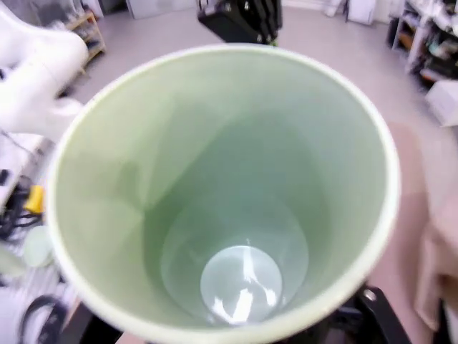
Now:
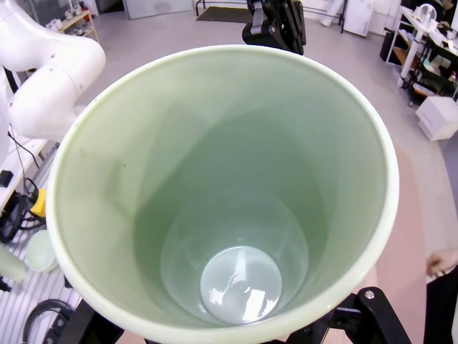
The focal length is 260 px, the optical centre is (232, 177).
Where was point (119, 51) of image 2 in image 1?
[123, 51]
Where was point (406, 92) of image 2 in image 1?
[414, 78]
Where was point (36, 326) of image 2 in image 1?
[32, 321]
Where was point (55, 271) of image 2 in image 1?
[51, 267]
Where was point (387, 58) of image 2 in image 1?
[393, 45]
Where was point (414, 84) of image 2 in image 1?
[421, 71]
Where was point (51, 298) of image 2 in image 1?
[46, 293]
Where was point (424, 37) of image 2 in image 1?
[428, 22]
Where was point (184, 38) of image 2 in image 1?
[188, 35]
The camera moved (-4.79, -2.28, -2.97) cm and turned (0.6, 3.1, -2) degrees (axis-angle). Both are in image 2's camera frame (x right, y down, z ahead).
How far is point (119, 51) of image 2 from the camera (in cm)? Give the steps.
Match in image 1: (123, 51)
Lens distortion: too large to triangulate
Estimated depth ~ 263.8 cm
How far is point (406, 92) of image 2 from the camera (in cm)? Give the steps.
Match in image 1: (414, 78)
Lens distortion: too large to triangulate
Estimated depth ~ 212.6 cm
